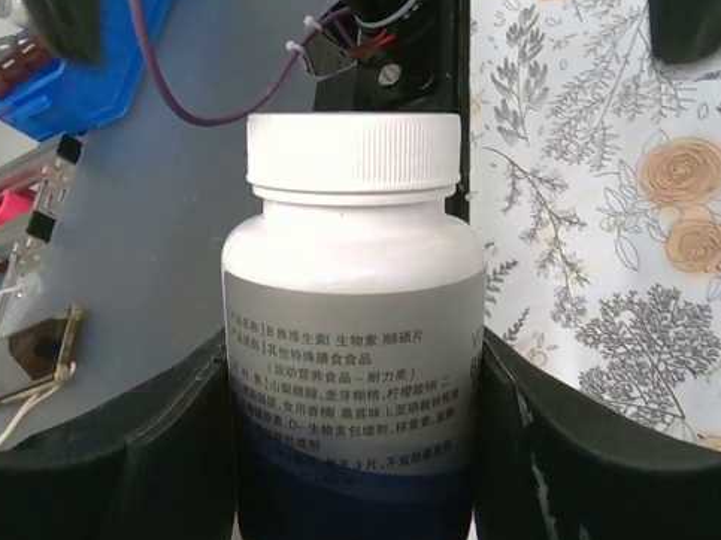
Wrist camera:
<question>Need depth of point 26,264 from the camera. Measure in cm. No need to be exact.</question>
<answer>66 cm</answer>
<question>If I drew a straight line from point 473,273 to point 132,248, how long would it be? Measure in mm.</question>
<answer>510 mm</answer>
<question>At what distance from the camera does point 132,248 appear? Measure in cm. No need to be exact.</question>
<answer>55 cm</answer>
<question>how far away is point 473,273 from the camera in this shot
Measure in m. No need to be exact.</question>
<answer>0.10 m</answer>
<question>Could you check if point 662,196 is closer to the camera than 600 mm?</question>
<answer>Yes</answer>
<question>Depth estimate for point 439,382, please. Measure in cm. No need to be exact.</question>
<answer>10 cm</answer>
